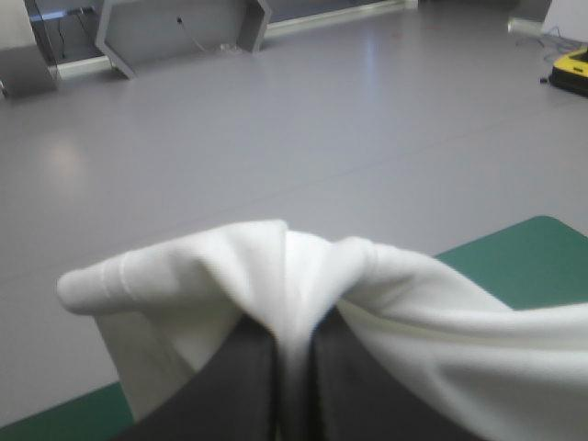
Please tell me the depth of the point at (247, 383) as seen from the camera.
About 7 cm.
At what distance from the camera does the point at (214, 370) appear?
About 8 cm.
What is the depth value of the point at (299, 332)?
About 9 cm.
Let me know the depth of the point at (219, 364).
About 8 cm.
In this picture, how far from the camera is the point at (210, 389)?
About 7 cm.
Is the point at (338, 409) more distant from the camera than 10 cm? (Y/N)
N.
